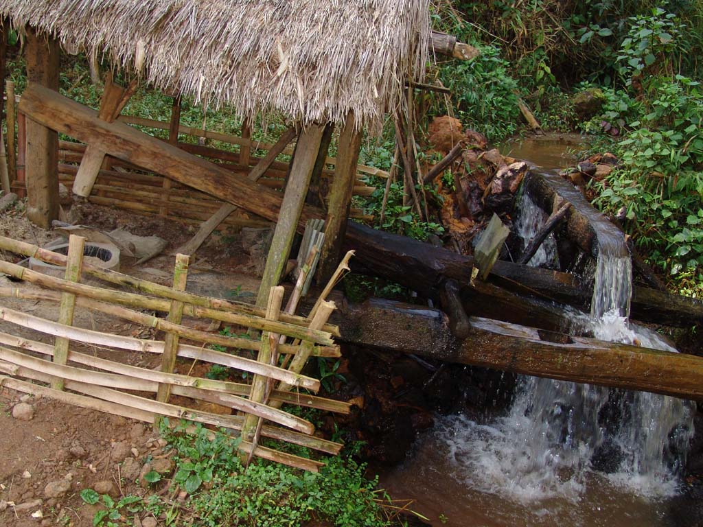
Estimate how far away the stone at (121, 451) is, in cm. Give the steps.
Opposite edges: (120, 441), (120, 462)
Actual span ≈ 12.6 cm
Span in pixels = 462 - 441 = 21 px
Focal length ≈ 600 px
Depth = focal length × actual span / span in pixels = 600 × 12.6 / 21 = 360.0 cm
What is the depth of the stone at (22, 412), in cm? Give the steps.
Opposite edges: (11, 411), (34, 411)
Actual span ≈ 13.9 cm
Span in pixels = 34 - 11 = 23 px
Depth = focal length × actual span / span in pixels = 600 × 13.9 / 23 = 362.6 cm
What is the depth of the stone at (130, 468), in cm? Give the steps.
Opposite edges: (131, 457), (131, 480)
Actual span ≈ 14.0 cm
Span in pixels = 480 - 457 = 23 px
Depth = focal length × actual span / span in pixels = 600 × 14.0 / 23 = 365.2 cm
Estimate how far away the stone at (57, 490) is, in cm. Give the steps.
Opposite edges: (43, 492), (71, 486)
Actual span ≈ 16.0 cm
Span in pixels = √((71 - 43)² + (492 - 486)²) = 29 px
Depth = focal length × actual span / span in pixels = 600 × 16.0 / 29 = 331.0 cm
